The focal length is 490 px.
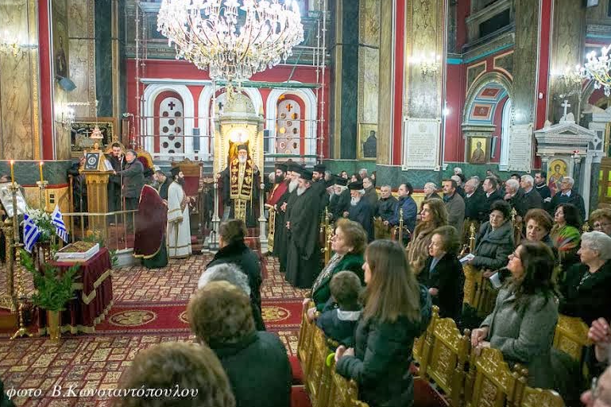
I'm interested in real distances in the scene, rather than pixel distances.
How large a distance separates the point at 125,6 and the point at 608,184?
16678mm

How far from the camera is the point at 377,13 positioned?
1675 cm

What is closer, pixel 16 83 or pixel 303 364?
pixel 303 364

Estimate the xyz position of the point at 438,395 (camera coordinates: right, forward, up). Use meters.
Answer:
(0.98, 3.62, -1.42)

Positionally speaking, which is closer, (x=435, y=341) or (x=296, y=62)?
(x=435, y=341)

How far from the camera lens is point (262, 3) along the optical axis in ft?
29.3

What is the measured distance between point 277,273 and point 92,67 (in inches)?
454

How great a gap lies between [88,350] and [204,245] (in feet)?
16.2

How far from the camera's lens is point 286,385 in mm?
2179

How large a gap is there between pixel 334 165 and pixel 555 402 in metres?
15.0

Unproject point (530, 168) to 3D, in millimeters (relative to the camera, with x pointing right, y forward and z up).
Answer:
(5347, 11631, 841)

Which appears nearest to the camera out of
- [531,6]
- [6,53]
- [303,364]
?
[303,364]

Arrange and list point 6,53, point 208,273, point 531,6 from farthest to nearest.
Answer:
point 531,6 > point 6,53 > point 208,273

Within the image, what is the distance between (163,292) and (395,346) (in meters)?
5.29

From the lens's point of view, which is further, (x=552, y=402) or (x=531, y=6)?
(x=531, y=6)

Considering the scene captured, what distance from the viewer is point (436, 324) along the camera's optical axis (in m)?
3.53

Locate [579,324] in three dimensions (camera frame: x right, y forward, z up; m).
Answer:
(1.95, 3.49, -0.86)

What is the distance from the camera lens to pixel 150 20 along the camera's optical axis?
16887mm

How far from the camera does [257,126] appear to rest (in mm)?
10724

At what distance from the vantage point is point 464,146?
19278 mm

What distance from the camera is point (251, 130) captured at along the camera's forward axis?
10624 millimetres

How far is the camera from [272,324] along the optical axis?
5.85 metres

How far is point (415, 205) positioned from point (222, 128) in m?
4.79
